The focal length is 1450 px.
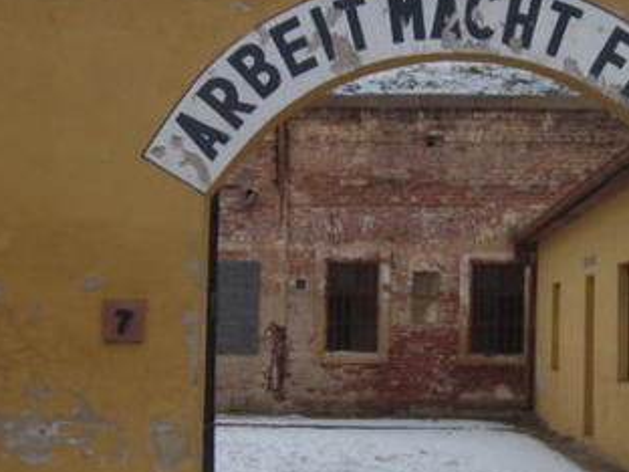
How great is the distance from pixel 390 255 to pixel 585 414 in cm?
629

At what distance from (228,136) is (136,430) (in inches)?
67.0

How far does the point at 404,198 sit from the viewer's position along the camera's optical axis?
23.4m

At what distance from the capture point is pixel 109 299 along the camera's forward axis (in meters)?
8.19

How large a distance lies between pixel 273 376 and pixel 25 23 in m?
15.5

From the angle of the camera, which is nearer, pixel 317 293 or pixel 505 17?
pixel 505 17

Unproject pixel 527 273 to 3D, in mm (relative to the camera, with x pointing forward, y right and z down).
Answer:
(23034, 3407, 603)

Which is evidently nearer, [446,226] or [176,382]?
[176,382]

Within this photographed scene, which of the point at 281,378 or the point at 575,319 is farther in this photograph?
the point at 281,378

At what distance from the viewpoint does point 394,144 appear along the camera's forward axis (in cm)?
2350

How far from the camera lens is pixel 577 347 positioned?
1841 cm

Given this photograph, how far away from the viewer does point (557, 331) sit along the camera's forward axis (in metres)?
20.6

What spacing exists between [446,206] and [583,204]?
638 centimetres

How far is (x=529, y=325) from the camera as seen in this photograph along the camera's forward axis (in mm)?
22848

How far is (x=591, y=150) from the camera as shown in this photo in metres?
23.2

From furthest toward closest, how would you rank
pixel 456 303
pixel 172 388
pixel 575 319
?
pixel 456 303 → pixel 575 319 → pixel 172 388

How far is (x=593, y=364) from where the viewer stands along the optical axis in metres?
17.2

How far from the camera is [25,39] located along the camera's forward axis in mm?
8346

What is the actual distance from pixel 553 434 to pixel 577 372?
1.80 meters

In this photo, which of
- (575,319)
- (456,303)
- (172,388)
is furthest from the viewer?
(456,303)

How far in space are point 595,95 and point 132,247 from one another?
108 inches

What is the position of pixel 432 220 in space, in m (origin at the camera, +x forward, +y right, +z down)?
(23.25, 1.90, -0.24)

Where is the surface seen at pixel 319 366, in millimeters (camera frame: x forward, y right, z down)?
(23365, 89, 2081)
